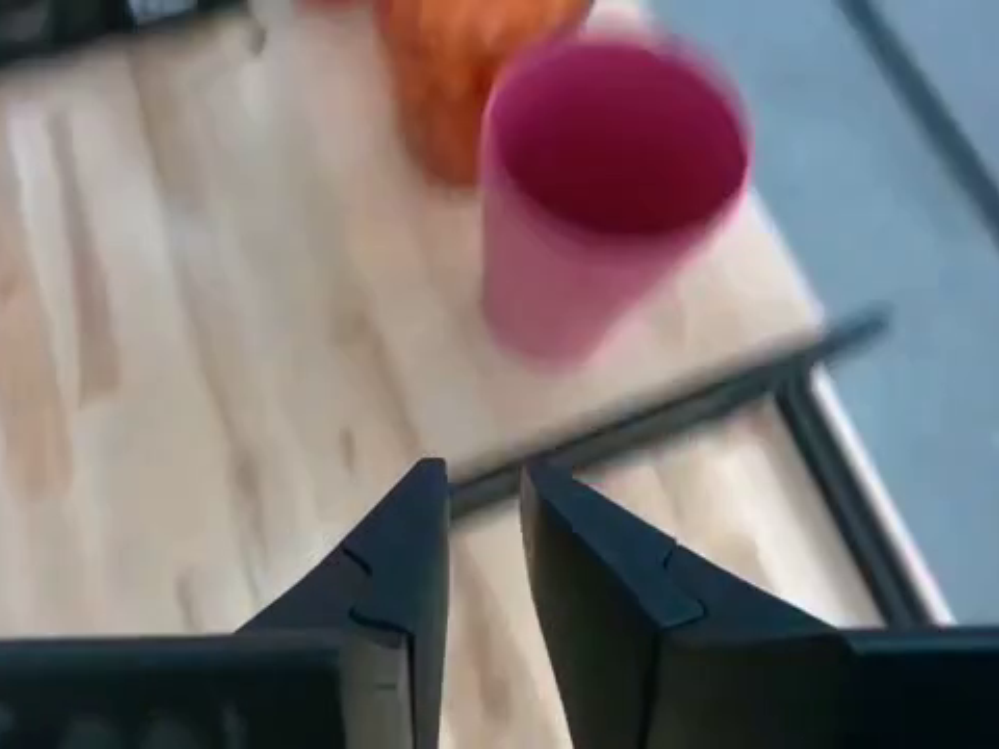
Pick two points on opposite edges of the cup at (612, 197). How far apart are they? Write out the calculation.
True span: about 7.2 cm
Opposite edges: (483, 197), (737, 197)
Span in the image = 737 - 483 = 254 px
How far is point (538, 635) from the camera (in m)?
0.413
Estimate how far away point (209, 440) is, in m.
0.447
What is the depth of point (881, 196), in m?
1.453
